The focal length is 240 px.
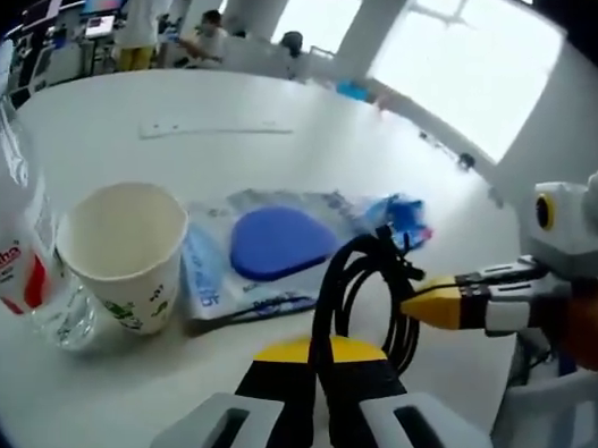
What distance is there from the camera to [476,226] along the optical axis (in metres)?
0.509

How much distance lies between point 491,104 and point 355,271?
2396mm

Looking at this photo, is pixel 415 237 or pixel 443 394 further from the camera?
pixel 415 237

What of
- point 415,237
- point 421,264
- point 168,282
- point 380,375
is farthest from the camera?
point 415,237

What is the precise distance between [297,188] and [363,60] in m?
2.782

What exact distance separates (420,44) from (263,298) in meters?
2.826

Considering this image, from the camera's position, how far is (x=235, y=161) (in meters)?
0.321

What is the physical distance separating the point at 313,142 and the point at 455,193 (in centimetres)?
49.2

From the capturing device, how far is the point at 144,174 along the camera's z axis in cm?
24.1

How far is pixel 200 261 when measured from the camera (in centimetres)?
17.5

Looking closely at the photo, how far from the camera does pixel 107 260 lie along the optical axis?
0.111 metres

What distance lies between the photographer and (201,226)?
0.200 metres

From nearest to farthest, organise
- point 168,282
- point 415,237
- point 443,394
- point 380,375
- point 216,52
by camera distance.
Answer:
point 380,375 → point 168,282 → point 443,394 → point 415,237 → point 216,52

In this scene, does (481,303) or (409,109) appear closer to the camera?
(481,303)

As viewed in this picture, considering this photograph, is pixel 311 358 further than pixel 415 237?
No

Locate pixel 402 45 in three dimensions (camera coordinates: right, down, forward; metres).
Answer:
(1.080, -1.969, 1.916)

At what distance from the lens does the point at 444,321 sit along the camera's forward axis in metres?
0.128

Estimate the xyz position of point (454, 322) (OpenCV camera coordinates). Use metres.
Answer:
(0.100, 0.063, 0.123)

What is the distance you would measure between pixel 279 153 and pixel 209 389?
34.1 centimetres

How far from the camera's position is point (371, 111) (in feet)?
3.674

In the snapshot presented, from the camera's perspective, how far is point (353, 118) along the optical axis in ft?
2.611

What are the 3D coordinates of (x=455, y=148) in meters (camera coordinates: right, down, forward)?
(1.457, -0.738, 1.839)

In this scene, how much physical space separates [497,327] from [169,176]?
13.35 inches
